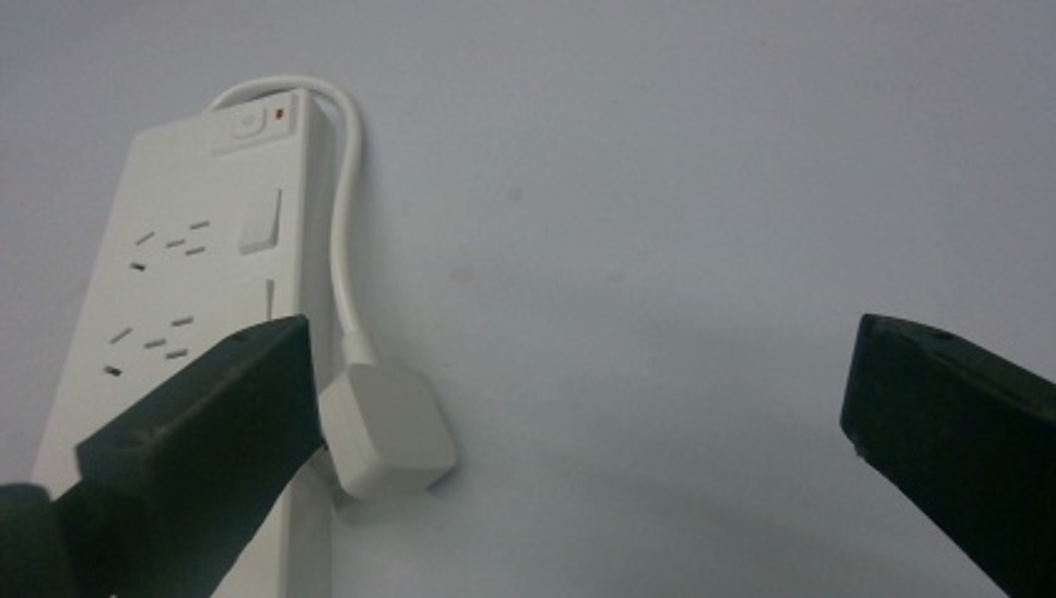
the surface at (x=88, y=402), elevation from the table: 0.9in
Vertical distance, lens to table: 6.7in
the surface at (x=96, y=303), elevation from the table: 0.9in
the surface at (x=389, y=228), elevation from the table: 0.0in
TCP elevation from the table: 2.7in
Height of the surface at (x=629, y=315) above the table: 0.0in
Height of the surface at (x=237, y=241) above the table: 1.0in
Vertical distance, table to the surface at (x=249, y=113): 1.1in
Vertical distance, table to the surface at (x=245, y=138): 1.0in
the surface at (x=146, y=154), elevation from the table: 0.9in
